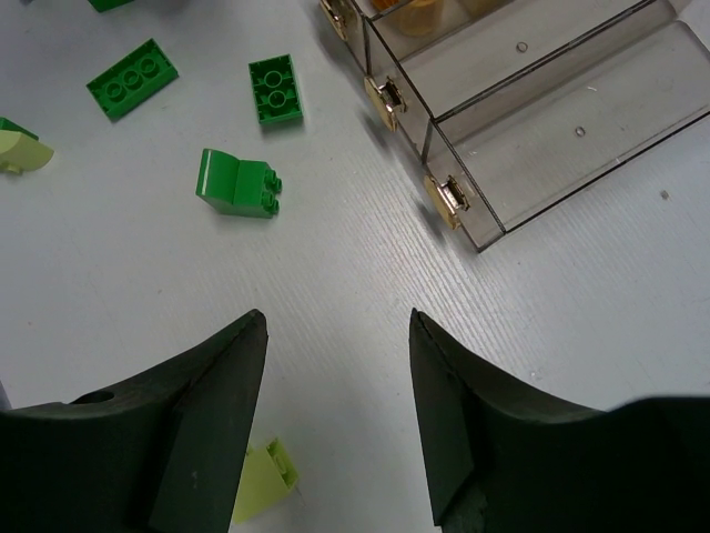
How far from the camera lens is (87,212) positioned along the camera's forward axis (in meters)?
0.33

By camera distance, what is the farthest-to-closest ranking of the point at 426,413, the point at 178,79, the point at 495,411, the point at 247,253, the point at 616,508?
the point at 178,79
the point at 247,253
the point at 426,413
the point at 495,411
the point at 616,508

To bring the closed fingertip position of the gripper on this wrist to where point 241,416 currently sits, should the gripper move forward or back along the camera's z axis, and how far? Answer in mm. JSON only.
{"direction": "back", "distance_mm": 32}

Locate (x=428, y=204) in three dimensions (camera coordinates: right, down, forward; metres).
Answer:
(0.053, -0.049, 0.314)

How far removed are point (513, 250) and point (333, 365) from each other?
15.0 cm

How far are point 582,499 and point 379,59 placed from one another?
0.29 m

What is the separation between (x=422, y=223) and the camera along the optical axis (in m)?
0.31

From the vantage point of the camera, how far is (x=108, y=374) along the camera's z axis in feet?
1.02

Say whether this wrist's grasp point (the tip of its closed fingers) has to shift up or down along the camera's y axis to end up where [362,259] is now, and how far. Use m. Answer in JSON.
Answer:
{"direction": "up", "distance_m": 0.026}

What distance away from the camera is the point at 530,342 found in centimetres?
29.5

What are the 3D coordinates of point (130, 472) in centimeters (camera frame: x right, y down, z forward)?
(-3.2, 2.8, 6.1)

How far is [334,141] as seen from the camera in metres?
0.33

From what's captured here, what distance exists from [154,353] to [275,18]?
0.28 m

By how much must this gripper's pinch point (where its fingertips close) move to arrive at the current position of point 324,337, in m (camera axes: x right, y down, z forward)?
(-0.015, 0.028, 0.156)

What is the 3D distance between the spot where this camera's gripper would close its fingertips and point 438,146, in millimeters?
157

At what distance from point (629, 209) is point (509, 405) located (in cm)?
29.5

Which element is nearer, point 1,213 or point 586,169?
point 586,169

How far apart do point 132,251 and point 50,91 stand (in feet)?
0.51

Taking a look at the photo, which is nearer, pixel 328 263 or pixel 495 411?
pixel 495 411

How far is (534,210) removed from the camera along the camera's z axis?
0.31 meters

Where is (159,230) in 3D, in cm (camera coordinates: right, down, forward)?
(-14.7, -3.2, 32.5)

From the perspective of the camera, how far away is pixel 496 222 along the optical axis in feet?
0.79

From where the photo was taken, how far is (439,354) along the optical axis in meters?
0.10

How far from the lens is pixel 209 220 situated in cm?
32.3

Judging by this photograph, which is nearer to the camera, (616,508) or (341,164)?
(616,508)

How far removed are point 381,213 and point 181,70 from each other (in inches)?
7.82

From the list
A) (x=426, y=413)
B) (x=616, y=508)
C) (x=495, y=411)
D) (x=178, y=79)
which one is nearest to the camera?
(x=616, y=508)
